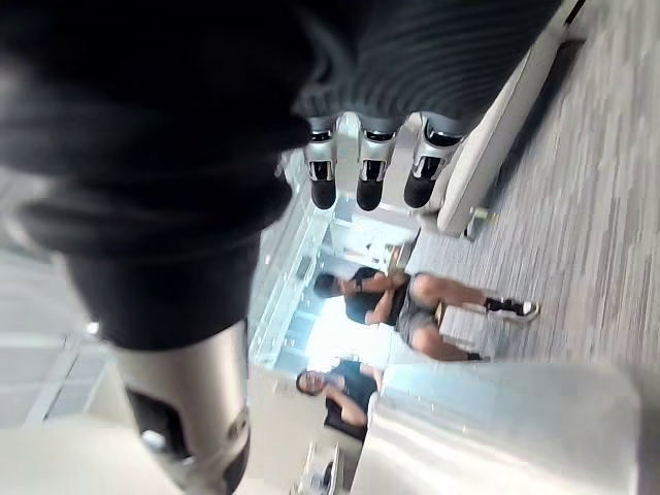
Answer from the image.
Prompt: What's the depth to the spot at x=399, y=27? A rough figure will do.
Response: Roughly 6 centimetres

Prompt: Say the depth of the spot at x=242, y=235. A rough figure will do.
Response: Roughly 6 centimetres

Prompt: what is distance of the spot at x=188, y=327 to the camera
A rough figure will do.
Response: Roughly 7 centimetres

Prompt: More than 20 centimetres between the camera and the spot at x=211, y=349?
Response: No

